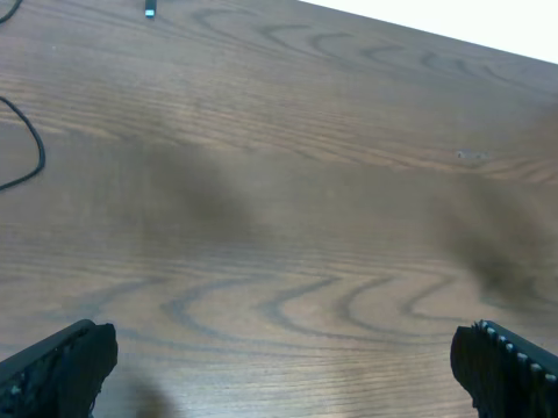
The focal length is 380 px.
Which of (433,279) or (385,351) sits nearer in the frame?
(385,351)

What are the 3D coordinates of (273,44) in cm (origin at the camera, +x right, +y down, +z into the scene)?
(-0.9, -27.7, 63.6)

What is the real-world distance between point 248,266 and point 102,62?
0.35m

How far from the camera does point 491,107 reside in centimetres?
74.5

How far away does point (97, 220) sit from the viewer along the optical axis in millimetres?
440

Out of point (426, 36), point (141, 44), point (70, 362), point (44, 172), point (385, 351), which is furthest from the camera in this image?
point (426, 36)

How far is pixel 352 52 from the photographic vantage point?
0.69 meters

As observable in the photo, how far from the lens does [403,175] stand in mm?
603

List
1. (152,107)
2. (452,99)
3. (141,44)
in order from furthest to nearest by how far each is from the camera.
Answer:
1. (452,99)
2. (141,44)
3. (152,107)

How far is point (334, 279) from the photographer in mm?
496

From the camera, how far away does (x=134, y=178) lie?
47.3 centimetres

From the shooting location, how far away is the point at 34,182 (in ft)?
1.43

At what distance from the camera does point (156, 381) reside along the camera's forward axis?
391 millimetres

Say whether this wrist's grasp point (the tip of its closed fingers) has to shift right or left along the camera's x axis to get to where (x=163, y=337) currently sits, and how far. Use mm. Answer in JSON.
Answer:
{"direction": "left", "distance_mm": 126}

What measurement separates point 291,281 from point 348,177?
0.624ft

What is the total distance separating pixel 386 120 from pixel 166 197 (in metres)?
0.39

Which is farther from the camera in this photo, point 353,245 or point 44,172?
point 353,245

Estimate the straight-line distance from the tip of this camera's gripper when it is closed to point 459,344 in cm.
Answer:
4.4

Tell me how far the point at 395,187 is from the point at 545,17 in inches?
22.12

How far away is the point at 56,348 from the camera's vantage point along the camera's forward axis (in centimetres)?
7.6

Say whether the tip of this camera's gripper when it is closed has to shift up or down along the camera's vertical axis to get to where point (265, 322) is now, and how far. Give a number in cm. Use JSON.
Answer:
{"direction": "down", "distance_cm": 10.1}

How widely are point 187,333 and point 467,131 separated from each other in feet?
1.97

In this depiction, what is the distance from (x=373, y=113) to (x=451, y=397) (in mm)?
442

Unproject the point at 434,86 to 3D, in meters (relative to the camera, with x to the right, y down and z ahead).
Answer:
(0.299, -0.236, 0.717)

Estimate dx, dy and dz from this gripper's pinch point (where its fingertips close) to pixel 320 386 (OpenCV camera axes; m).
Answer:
(0.047, 0.172, 0.341)

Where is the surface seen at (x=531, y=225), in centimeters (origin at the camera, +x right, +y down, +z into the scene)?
(44.1, 3.0, 64.3)

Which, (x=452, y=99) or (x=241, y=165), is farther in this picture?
(x=452, y=99)
